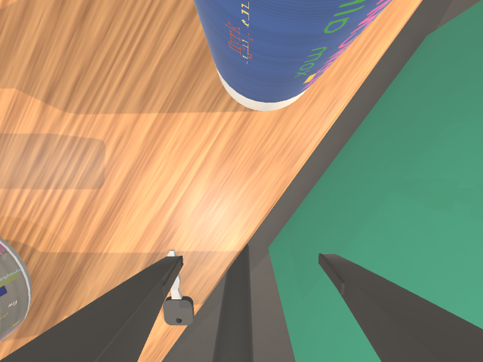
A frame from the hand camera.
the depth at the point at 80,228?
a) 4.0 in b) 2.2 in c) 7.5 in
a
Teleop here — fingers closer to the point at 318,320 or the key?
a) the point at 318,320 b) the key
b
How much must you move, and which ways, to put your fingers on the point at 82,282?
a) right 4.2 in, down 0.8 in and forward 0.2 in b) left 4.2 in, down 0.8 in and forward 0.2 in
b
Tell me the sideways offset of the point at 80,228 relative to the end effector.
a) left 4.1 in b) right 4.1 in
a
